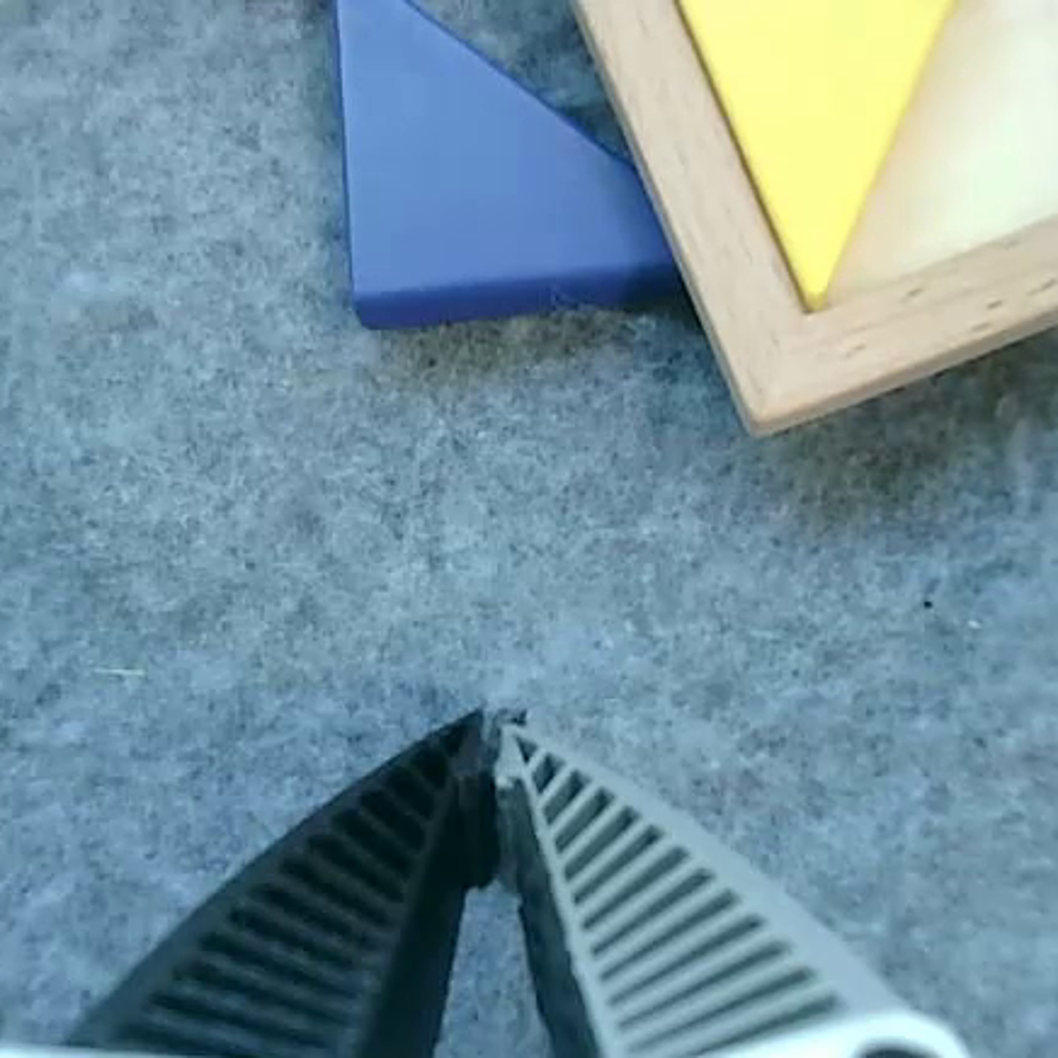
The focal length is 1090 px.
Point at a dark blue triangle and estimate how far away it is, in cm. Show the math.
Position in the image: (474, 183)
Edges: (343, 166), (607, 147)
Span in the image = √((607 - 343)² + (166 - 147)²) = 265 px
Actual span ≈ 3.2 cm
Distance = focal length × actual span / span in the image = 1090 × 3.2 / 265 = 13.2 cm
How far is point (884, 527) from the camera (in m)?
0.13
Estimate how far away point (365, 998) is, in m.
0.09
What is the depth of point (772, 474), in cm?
13.0
